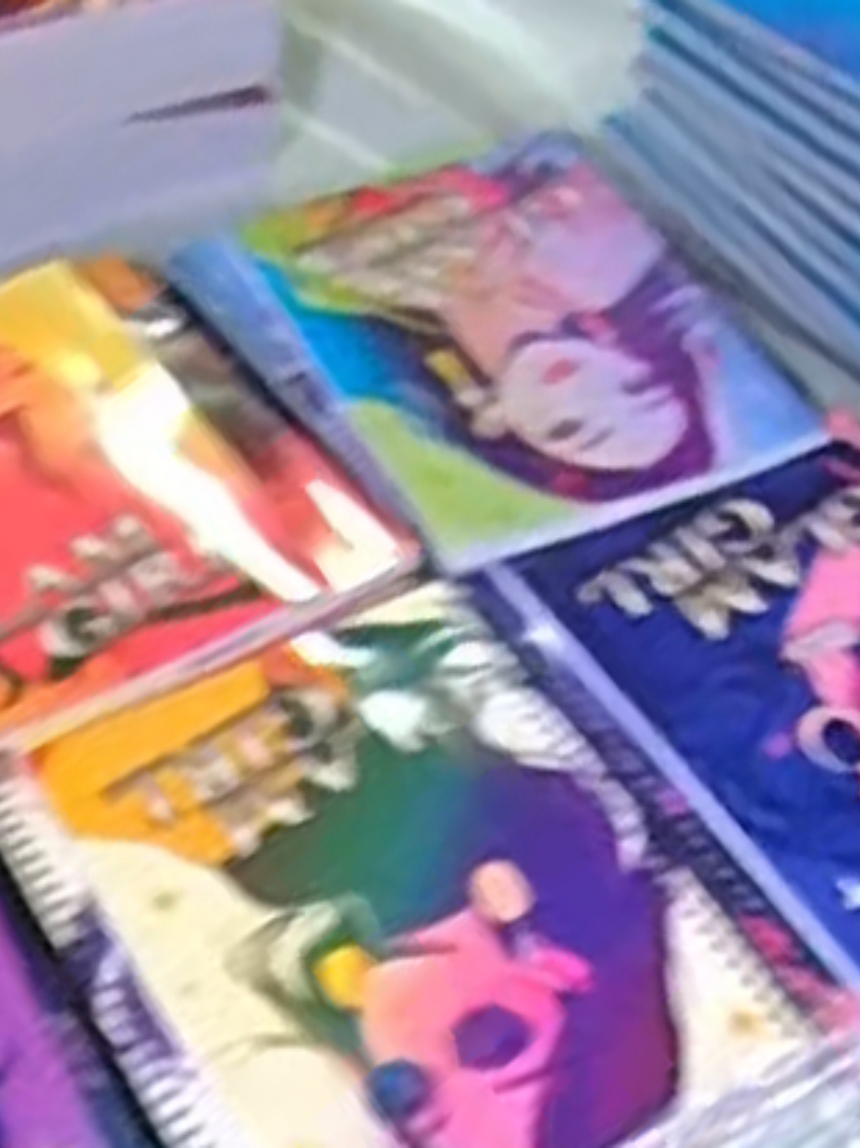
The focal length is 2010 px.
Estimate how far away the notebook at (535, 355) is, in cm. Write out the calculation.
Edges: (168, 263), (823, 438)
Physical size ≈ 24.5 cm
Size in the image = √((823 − 168)² + (438 − 263)²) = 678 px
Depth = focal length × physical size ÷ size in the image = 2010 × 24.5 ÷ 678 = 72.6 cm
